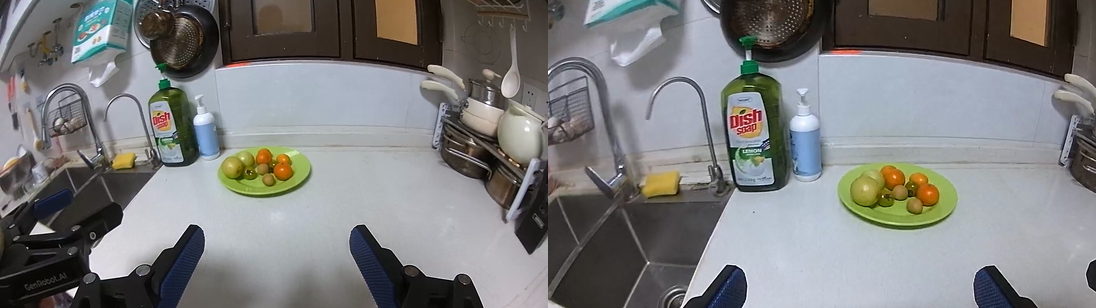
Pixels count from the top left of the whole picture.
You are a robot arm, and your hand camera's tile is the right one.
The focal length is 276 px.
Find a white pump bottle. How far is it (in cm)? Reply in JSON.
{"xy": [806, 145], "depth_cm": 51.7}
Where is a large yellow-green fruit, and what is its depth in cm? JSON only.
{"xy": [864, 191], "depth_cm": 44.8}
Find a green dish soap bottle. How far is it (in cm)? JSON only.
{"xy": [753, 136], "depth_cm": 45.9}
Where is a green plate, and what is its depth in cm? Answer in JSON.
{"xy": [937, 214], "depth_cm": 44.2}
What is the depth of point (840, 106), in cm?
58.1
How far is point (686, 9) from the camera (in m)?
0.41
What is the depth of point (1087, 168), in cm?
52.1
